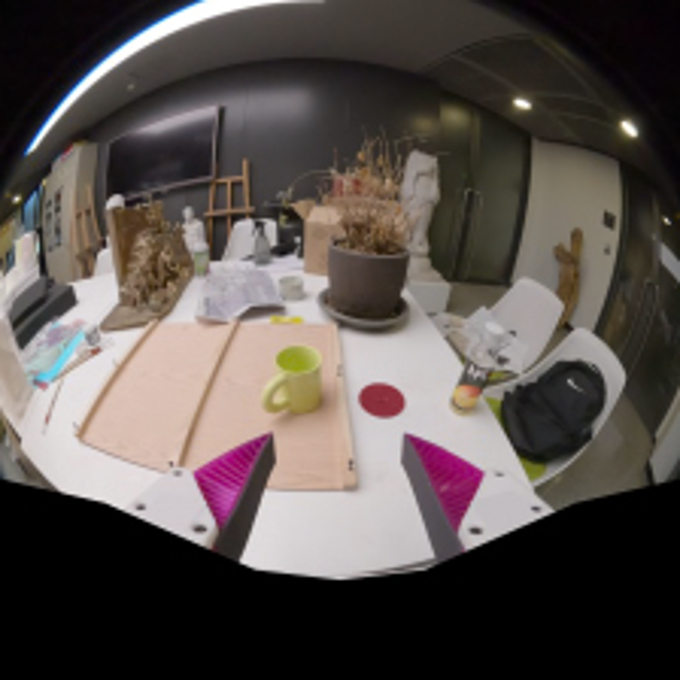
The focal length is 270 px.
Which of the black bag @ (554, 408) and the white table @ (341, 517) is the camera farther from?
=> the black bag
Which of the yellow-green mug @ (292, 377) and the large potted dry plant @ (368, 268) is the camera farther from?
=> the large potted dry plant
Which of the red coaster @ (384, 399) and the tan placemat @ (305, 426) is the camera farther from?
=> the red coaster
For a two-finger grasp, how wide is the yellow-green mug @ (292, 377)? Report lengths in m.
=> 0.073 m
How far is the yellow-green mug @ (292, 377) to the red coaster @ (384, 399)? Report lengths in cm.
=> 19.0 cm
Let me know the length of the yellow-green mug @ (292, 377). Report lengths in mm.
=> 105 mm
